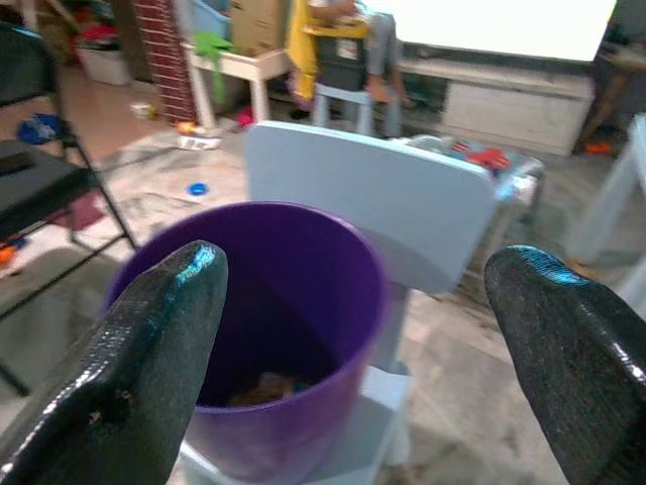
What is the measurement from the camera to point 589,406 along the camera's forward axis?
0.065 m

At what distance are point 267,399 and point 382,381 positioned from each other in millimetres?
183

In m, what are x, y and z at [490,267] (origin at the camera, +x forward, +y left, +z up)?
(0.102, -0.042, -0.008)

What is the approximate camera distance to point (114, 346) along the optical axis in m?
0.061

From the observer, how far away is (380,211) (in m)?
0.556

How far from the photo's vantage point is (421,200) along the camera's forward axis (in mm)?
521

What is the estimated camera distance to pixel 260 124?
0.592 metres

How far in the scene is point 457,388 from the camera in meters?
0.949

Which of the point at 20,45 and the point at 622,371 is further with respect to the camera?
the point at 20,45

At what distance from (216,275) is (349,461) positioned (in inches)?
21.52

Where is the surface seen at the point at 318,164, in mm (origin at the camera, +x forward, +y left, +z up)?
(572, 5, 101)

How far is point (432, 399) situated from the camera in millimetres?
930

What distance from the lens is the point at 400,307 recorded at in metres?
0.601

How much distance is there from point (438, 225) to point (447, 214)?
1.9 centimetres

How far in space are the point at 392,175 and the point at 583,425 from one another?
1.562 ft

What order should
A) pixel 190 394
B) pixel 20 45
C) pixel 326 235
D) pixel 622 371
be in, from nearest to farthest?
pixel 622 371
pixel 190 394
pixel 326 235
pixel 20 45

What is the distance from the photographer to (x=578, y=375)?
6.7 centimetres

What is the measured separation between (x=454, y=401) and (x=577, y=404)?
3.153 feet

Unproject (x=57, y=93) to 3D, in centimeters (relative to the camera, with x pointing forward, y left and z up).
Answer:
(93.4, 60.8, 32.8)

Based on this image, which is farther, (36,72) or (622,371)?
(36,72)

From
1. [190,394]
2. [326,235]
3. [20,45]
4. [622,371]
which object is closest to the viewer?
[622,371]

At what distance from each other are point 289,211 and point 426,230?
182mm

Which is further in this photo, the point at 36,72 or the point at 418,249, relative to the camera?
the point at 36,72
